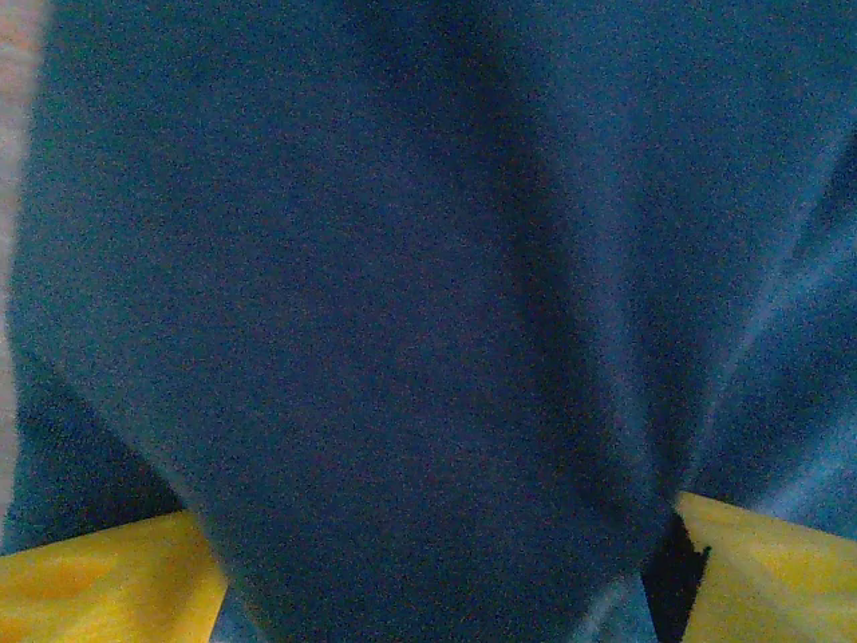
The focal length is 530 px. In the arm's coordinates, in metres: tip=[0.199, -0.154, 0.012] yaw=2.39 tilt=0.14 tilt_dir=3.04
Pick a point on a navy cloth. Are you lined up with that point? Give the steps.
Navy cloth: at (409, 291)
Spot straight below the gripper: (428, 517)
Error right in the image ≈ -0.001 m
Error up in the image ≈ 0.041 m
Image right, in the arm's axes = (cos(yaw), sin(yaw)) = (cos(2.39), sin(2.39)) = (-0.731, 0.683)
Image up, in the arm's axes = (-sin(yaw), cos(yaw)) = (-0.683, -0.731)
Move = error right · image right + error up · image up = -0.001 · (-0.731, 0.683) + 0.041 · (-0.683, -0.731) = (-0.027, -0.031) m
Target = tip + move = (0.199, -0.154) + (-0.027, -0.031) = (0.172, -0.185) m
Length of the move = √((-0.027)² + (-0.031)²) = 0.041 m
Lined up (within 0.02 m)? 0.041 ≥ 0.02, so no
